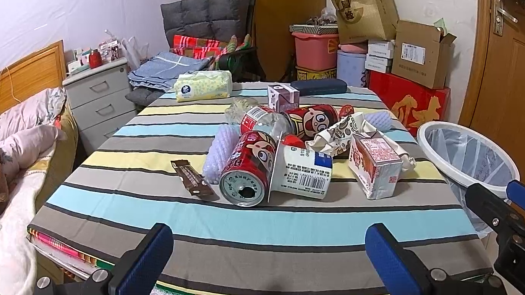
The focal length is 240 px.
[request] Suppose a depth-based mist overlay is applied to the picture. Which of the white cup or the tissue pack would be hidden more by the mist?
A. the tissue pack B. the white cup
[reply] A
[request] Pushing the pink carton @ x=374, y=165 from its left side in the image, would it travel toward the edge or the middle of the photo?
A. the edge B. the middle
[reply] A
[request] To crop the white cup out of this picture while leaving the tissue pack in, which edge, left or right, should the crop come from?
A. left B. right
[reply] B
